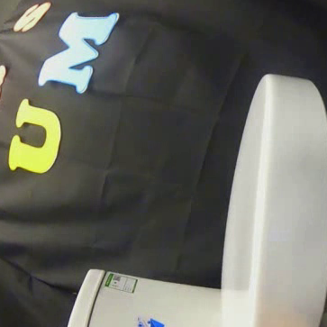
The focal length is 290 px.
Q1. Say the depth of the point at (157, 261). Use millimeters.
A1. about 1232 millimeters

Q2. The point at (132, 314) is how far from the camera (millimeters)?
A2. about 482 millimeters

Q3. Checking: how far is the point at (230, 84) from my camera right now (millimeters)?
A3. about 1031 millimeters

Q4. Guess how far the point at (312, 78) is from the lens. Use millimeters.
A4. about 959 millimeters

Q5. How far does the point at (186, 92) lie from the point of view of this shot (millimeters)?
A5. about 1069 millimeters

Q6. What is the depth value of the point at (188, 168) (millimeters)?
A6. about 1125 millimeters

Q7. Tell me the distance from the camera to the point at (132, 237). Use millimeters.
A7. about 1224 millimeters

